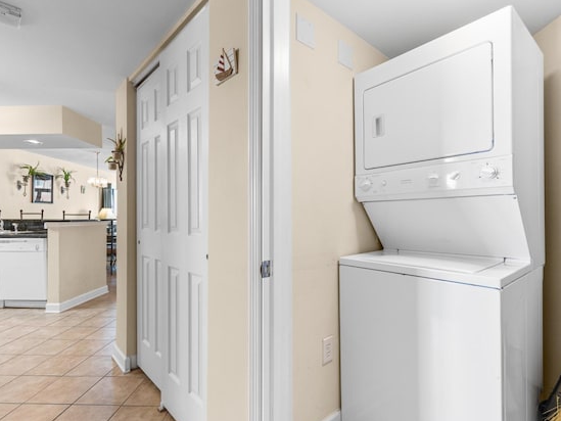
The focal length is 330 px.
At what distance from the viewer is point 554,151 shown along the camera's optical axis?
1.72 m

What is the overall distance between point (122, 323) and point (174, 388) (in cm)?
90

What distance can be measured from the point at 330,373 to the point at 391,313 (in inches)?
17.5

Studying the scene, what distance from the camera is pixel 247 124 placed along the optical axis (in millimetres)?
1192

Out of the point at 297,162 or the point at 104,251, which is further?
the point at 104,251

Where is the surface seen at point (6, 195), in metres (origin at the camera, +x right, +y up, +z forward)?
(-4.90, 0.27, 5.84)

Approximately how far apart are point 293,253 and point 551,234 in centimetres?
137

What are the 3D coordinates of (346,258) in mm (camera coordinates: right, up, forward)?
(326, -234, 1638)

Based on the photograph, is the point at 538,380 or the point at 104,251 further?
the point at 104,251

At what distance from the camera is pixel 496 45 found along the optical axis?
1297 mm

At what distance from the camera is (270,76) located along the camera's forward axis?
3.86 feet

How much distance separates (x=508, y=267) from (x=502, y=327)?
298 millimetres

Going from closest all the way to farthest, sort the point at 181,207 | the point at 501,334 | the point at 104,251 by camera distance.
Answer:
the point at 501,334
the point at 181,207
the point at 104,251

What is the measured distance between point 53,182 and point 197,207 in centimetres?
696

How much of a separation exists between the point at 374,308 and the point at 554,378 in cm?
107

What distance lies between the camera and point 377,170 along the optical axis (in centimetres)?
168

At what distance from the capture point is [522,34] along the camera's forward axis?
1.36 m

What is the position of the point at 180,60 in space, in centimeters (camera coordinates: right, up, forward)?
(-55, 83, 181)

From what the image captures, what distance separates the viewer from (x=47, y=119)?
3503 mm

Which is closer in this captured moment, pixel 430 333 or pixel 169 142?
pixel 430 333

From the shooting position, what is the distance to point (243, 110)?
1.21 metres

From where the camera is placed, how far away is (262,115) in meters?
1.16

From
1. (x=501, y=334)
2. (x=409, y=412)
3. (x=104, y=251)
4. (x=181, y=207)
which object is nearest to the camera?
(x=501, y=334)
